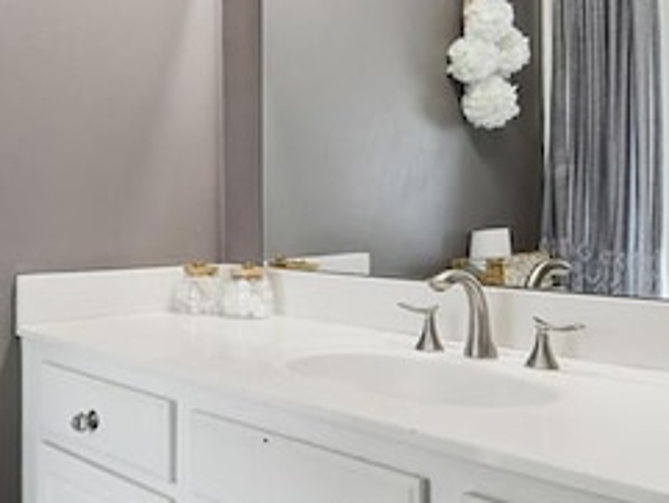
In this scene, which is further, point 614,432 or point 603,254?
point 603,254

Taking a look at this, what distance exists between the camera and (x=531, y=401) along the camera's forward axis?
1.29m

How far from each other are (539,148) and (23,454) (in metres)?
1.18

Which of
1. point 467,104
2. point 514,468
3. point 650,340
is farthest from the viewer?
point 467,104

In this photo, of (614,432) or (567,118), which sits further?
(567,118)

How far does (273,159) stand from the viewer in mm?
1933

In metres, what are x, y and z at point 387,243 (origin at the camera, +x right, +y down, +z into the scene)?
(0.10, -0.02, 1.73)

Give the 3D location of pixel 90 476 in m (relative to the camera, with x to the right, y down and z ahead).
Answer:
(-0.45, 0.41, 1.47)

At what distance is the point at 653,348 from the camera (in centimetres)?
135

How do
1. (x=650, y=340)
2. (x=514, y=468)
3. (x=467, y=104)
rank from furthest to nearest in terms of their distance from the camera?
(x=467, y=104), (x=650, y=340), (x=514, y=468)

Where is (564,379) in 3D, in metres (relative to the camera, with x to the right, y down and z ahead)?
(0.34, 0.19, 1.32)

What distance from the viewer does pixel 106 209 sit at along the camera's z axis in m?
1.80

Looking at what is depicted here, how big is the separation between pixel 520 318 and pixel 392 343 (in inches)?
9.6

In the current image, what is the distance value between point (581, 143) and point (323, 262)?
618 mm

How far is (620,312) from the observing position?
139 centimetres

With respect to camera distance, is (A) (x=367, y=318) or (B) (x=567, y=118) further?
(A) (x=367, y=318)

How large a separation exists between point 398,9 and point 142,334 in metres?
0.83

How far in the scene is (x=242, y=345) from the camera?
151cm

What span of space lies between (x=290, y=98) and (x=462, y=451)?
45.1 inches

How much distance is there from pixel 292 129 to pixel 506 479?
1140 millimetres

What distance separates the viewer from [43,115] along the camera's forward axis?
66.0 inches

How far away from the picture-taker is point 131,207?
1852 millimetres

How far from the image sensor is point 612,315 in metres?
1.40
